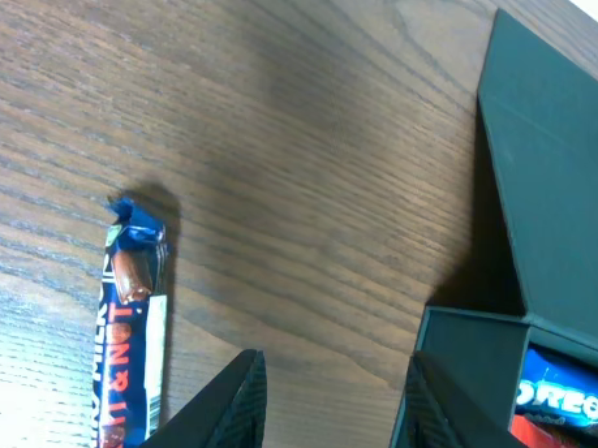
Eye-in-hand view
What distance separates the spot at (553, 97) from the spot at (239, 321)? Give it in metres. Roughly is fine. Roughly 0.31 metres.
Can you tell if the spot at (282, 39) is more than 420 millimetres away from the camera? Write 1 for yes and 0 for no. 0
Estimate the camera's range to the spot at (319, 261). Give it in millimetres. Close to 252 millimetres.
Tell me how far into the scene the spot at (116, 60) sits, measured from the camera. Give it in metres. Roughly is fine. Maybe 0.22 metres.
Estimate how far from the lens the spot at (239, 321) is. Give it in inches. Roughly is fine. 9 inches, roughly.
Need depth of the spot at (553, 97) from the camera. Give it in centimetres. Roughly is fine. The depth is 34 centimetres.
